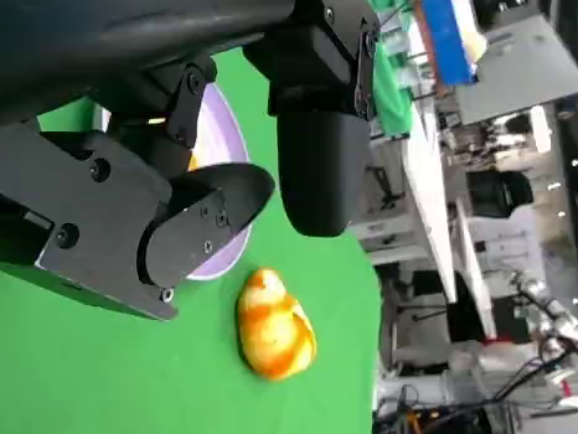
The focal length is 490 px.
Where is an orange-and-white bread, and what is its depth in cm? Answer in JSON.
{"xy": [277, 334], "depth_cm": 43.5}
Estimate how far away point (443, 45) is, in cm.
116.0
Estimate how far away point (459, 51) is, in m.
1.148
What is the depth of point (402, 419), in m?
2.434
